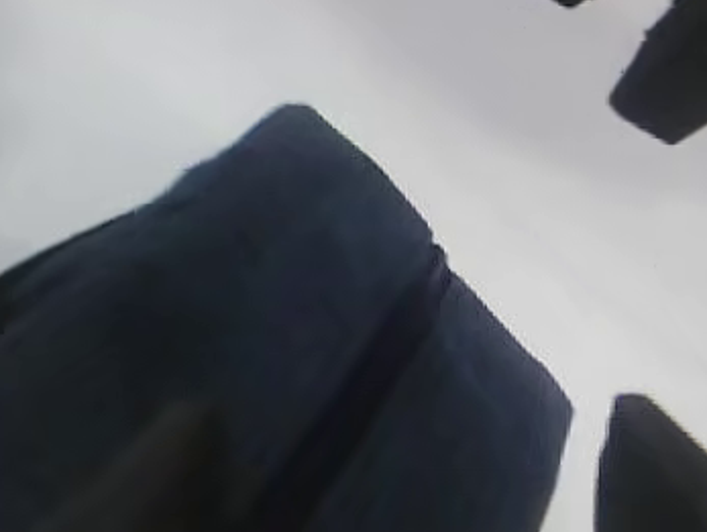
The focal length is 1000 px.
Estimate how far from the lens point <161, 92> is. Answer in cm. ~42.4 cm
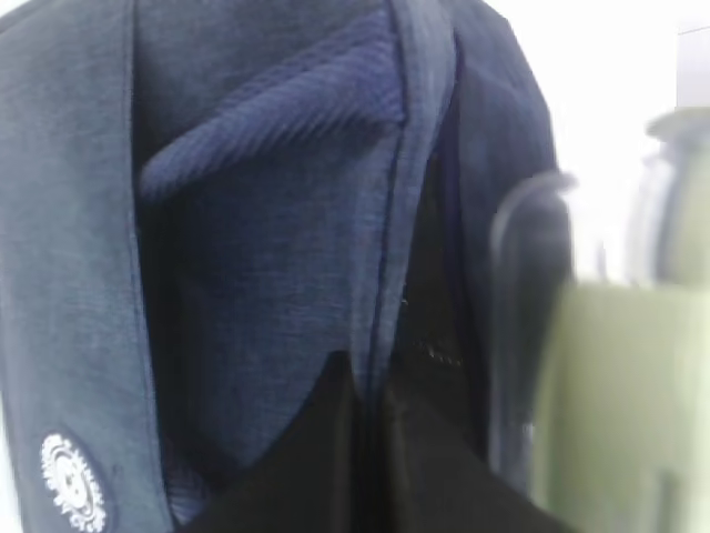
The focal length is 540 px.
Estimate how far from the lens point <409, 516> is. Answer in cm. ~6.4 cm
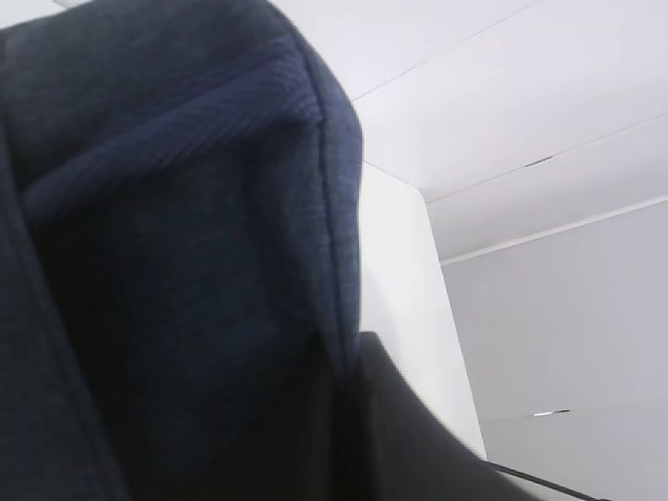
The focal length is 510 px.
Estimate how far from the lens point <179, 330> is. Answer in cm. ~11.2 cm
